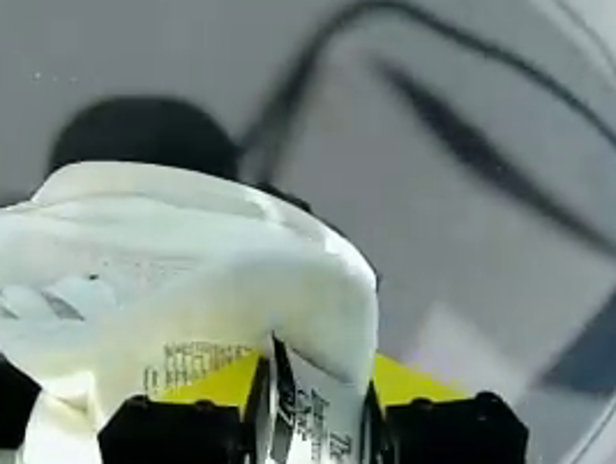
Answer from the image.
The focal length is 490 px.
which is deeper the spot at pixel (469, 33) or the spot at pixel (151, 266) The spot at pixel (469, 33).
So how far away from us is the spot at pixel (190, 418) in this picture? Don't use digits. Eight centimetres.
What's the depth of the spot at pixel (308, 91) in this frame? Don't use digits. Nineteen centimetres.
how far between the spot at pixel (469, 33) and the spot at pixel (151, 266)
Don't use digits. Eighteen centimetres.
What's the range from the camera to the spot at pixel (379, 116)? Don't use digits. Twenty centimetres.
